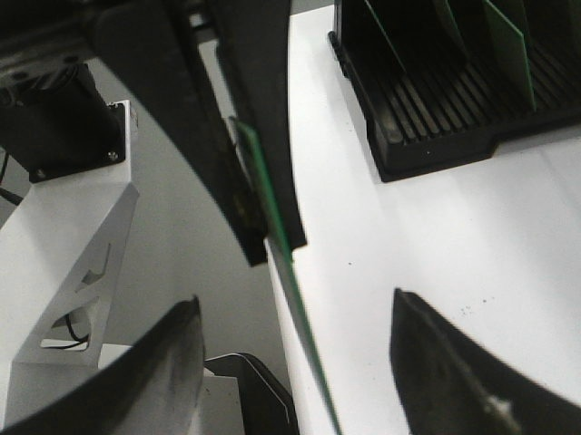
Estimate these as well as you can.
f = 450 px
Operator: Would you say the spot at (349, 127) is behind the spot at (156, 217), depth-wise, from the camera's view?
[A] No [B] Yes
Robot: [A] No
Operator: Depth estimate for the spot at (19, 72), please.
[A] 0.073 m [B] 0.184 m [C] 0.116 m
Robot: [C] 0.116 m
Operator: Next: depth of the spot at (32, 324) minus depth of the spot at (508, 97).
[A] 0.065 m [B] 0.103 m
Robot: [A] 0.065 m
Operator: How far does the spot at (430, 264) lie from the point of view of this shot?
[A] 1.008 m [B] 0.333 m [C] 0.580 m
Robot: [B] 0.333 m
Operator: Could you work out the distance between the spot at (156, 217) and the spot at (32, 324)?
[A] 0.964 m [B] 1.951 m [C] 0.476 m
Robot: [A] 0.964 m
